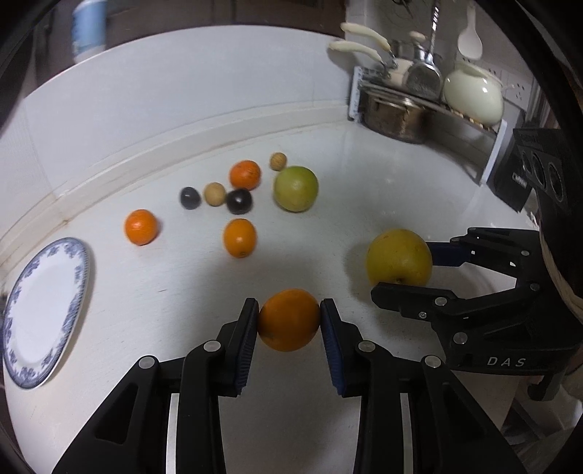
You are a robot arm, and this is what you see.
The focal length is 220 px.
Please tell me the depth of the yellow fruit at 399,258 as seen from the camera. (in centimetres) It's about 13 centimetres away.
What's the distance between the green fruit at 296,189 and the steel pot at 396,116 (centimetres)? I'd say 41 centimetres.
How much farther off is the steel pot at 396,116 than the point at 260,395 (centimetres)? Estimated 30 centimetres.
Depth-wise, which is further back, the green fruit at 296,189 or the point at 421,159? I'd go with the point at 421,159.
